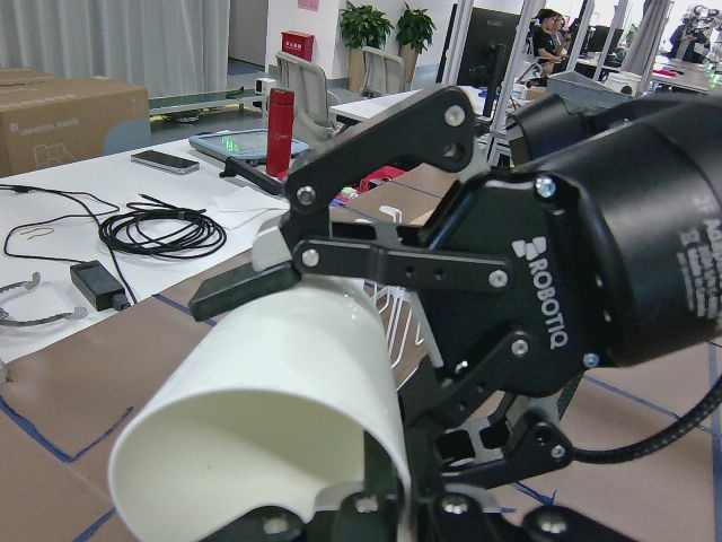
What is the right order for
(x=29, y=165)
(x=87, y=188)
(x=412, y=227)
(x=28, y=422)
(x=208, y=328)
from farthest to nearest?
(x=29, y=165)
(x=87, y=188)
(x=208, y=328)
(x=28, y=422)
(x=412, y=227)

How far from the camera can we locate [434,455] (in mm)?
140

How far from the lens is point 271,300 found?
0.168 m

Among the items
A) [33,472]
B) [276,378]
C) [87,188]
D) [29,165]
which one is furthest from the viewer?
[29,165]

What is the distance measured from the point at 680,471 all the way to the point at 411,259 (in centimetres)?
59.8

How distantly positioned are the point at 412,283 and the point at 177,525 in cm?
10.3

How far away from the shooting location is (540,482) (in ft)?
1.789

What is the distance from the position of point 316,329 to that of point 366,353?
1.8 centimetres

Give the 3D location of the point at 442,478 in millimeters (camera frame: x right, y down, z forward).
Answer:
(19, 50, 128)

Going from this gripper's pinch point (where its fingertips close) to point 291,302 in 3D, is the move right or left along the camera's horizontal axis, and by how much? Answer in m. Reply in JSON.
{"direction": "left", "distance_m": 0.035}

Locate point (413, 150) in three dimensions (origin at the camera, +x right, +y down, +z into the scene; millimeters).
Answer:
(14, -35, 150)

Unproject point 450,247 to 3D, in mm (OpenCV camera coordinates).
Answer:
(27, -8, 161)

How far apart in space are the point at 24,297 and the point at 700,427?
0.970 m

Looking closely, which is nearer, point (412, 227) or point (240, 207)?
point (412, 227)

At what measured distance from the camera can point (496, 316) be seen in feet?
0.553

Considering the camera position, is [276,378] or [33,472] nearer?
[276,378]

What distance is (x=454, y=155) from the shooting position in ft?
0.506

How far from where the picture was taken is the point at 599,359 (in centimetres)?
17.3

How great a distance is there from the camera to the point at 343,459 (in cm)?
18.6

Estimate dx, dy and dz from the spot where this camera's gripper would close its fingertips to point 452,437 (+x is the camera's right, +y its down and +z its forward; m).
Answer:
(0.022, 0.005, 0.039)

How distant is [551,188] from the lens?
6.15 inches

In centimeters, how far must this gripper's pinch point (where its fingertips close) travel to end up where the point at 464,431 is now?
4.8

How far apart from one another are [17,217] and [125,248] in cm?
25.2

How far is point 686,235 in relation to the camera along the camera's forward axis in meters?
0.140

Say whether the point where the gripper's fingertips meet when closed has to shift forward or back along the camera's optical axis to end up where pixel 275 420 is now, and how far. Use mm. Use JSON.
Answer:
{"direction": "forward", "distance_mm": 29}

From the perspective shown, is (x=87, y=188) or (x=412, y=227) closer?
(x=412, y=227)

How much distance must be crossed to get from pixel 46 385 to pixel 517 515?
0.502m
